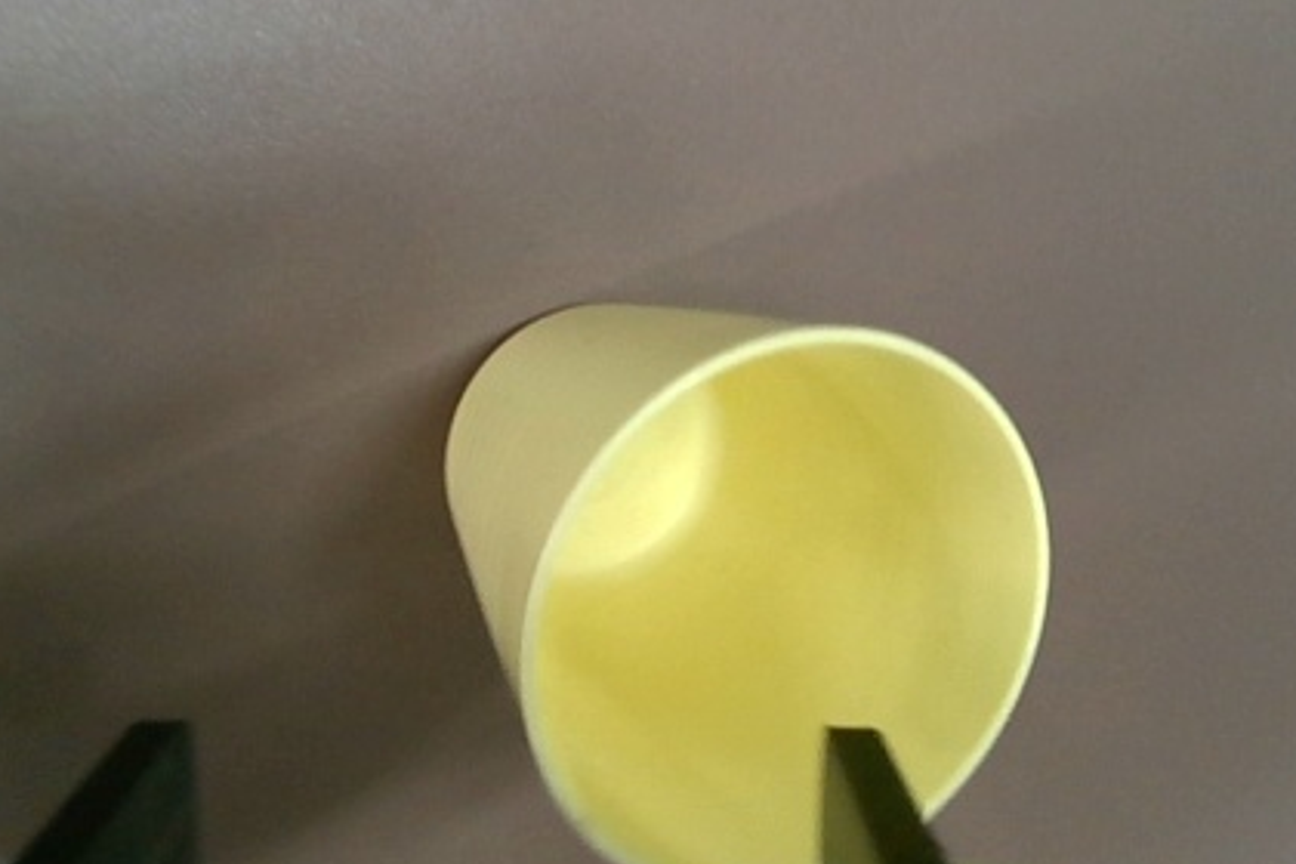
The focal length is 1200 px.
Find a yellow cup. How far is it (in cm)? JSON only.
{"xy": [751, 532], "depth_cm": 21.8}
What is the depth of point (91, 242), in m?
0.185
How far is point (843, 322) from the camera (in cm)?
23.6
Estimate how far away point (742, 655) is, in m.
0.204
